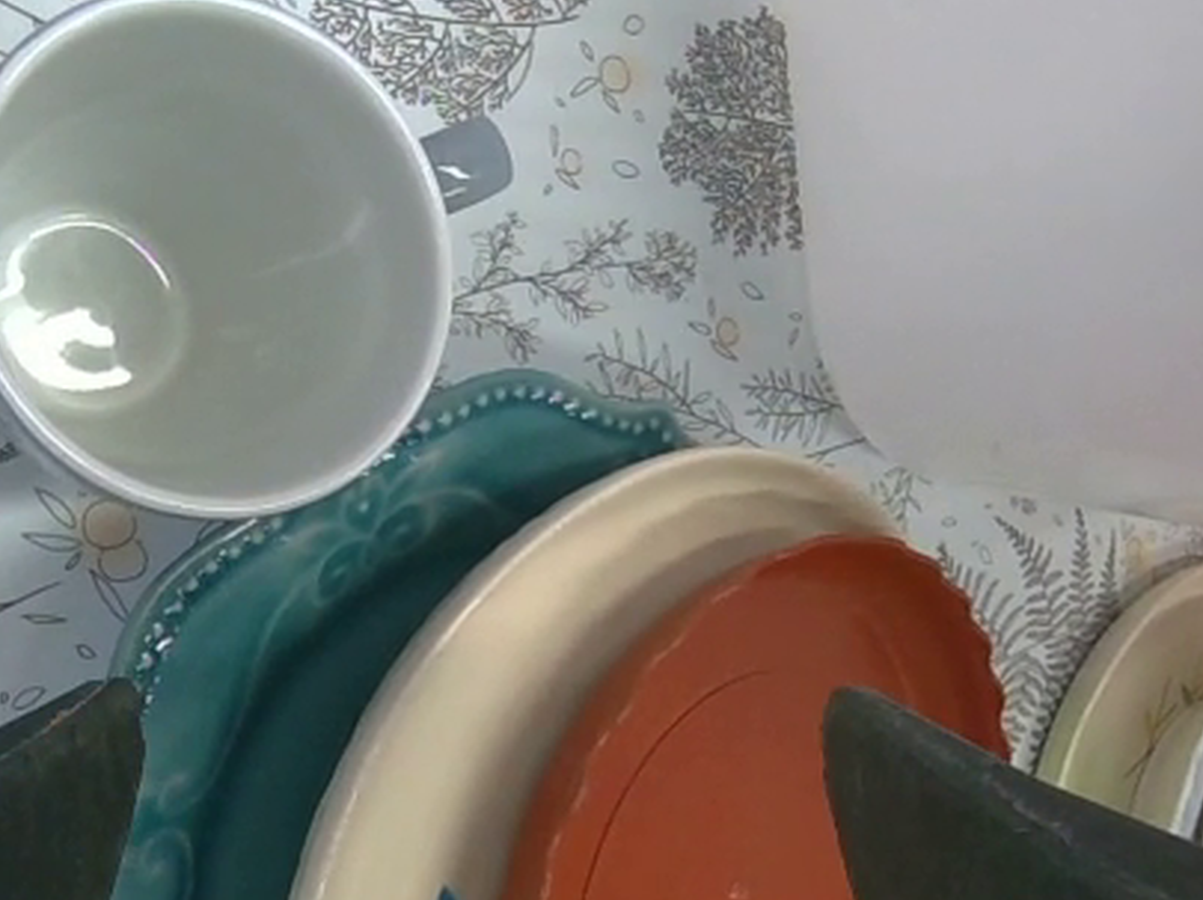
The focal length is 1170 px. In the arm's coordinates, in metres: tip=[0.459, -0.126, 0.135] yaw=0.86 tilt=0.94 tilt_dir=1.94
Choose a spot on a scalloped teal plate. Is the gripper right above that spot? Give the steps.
Scalloped teal plate: pixel (265, 637)
Spot straight below the gripper: (273, 645)
Error right in the image ≈ -0.002 m
Error up in the image ≈ 0.002 m
Image right, in the arm's axes = (cos(yaw), sin(yaw)) = (cos(0.86), sin(0.86)) = (0.652, 0.758)
Image up, in the arm's axes = (-sin(yaw), cos(yaw)) = (-0.758, 0.652)
Move = error right × image right + error up × image up = -0.002 × (0.652, 0.758) + 0.002 × (-0.758, 0.652) = (-0.003, 0.000) m
Goal = tip + move = (0.459, -0.126) + (-0.003, 0.000) = (0.456, -0.126) m
Distance to move = √((-0.003)² + 0.000²) = 0.003 m
Lined up (within 0.02 m)? 0.003 < 0.02, so yes
